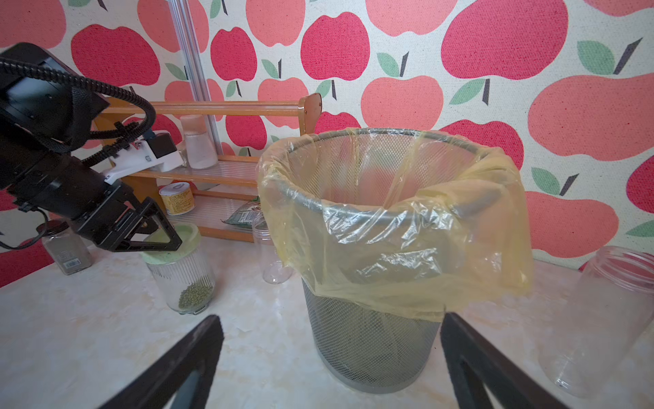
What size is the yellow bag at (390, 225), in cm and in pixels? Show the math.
Real span ≈ 21.3 cm
Edges: (268, 225), (528, 225)
Apparent span = 528 − 268 = 260 px
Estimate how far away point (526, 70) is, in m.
0.427
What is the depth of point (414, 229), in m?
0.146
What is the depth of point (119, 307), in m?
0.422
